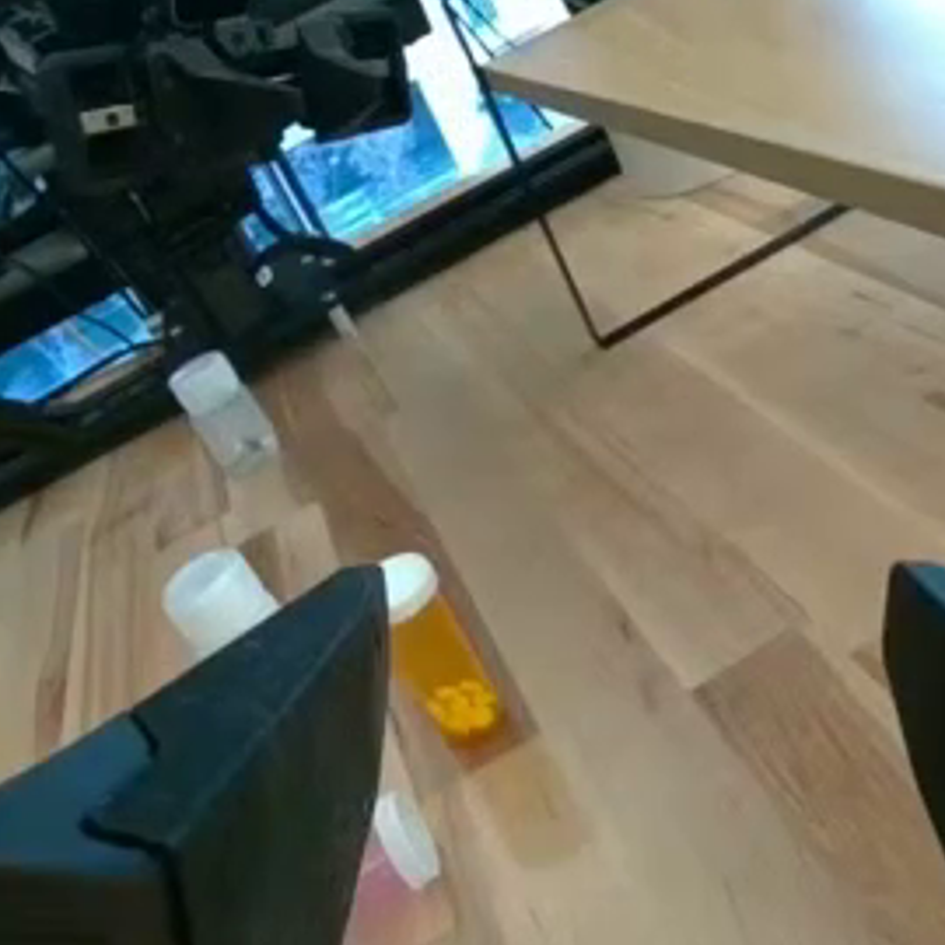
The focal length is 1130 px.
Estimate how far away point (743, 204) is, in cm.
63.8
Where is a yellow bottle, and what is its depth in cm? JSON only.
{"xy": [435, 659], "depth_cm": 34.2}
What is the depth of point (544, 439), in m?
0.51
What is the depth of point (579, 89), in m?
0.39
